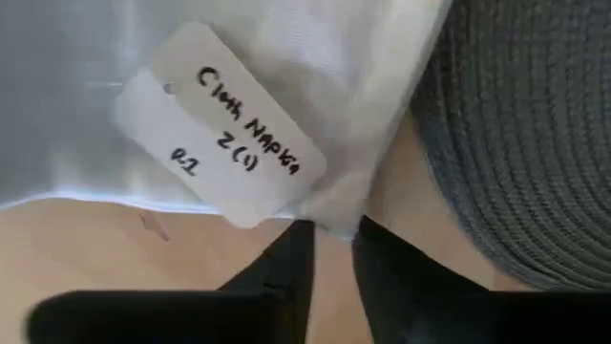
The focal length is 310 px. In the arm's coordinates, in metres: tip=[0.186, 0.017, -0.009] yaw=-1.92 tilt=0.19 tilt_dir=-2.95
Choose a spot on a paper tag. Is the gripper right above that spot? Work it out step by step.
Paper tag: at (221, 129)
Going straight down, the gripper lands at: (336, 228)
Gap right in the picture ≈ -0.034 m
Gap up in the picture ≈ 0.039 m
Picture right, in the arm's axes = (cos(yaw), sin(yaw)) = (cos(-1.92), sin(-1.92)) = (-0.342, -0.940)
Picture up, in the arm's axes = (-sin(yaw), cos(yaw)) = (0.940, -0.342)
Move = gap right × picture right + gap up × picture up = -0.034 × (-0.342, -0.940) + 0.039 × (0.940, -0.342) = (0.048, 0.019) m
New position = tip + move = (0.186, 0.017) + (0.048, 0.019) = (0.234, 0.036) m
Length of the move = √(0.048² + 0.019²) = 0.052 m
Lined up (within 0.02 m)? 0.052 ≥ 0.02, so no
